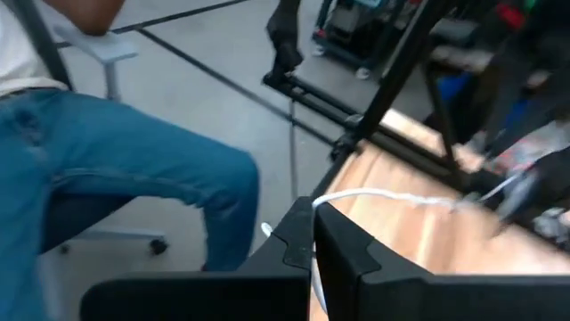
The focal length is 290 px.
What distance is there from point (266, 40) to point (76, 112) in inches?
82.71

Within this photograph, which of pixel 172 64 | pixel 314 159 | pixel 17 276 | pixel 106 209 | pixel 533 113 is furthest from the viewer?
pixel 172 64

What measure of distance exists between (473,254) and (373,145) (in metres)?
0.285

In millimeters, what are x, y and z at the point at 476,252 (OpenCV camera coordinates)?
(348, 166, 521)

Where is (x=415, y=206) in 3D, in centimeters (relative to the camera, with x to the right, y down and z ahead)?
(25.3, 8.7, 56.3)

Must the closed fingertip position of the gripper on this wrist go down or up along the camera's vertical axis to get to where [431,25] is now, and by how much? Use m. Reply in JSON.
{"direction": "up", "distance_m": 0.244}

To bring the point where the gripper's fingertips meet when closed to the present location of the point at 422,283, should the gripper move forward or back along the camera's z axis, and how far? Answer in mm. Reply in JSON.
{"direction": "back", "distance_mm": 71}

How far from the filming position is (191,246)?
1142mm

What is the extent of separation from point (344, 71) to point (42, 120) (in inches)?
84.84

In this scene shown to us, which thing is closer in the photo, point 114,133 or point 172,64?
point 114,133

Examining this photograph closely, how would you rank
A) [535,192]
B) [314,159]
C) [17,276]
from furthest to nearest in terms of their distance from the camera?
[314,159]
[535,192]
[17,276]

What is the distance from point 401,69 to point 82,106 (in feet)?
2.248

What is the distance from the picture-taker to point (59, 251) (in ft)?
3.350

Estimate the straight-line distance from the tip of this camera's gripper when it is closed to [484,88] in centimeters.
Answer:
22.6

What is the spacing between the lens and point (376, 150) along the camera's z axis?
0.651 metres

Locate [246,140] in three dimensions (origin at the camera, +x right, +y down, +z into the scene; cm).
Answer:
(-22.7, -12.1, 163.0)

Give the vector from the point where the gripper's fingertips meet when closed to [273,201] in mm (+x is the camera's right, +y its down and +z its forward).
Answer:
(-71, 175, 1289)

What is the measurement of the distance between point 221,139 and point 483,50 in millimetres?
1445

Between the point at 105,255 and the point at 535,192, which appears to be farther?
the point at 105,255

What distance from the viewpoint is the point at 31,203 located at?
0.521 metres

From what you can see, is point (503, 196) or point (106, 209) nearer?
point (503, 196)

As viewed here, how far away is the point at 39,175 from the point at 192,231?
2.258ft

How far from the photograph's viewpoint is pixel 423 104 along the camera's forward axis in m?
2.328

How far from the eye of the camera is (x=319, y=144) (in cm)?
175.6

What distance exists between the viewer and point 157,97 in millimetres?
1693

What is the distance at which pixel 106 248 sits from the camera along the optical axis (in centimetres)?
106.7

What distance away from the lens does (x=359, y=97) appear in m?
2.183
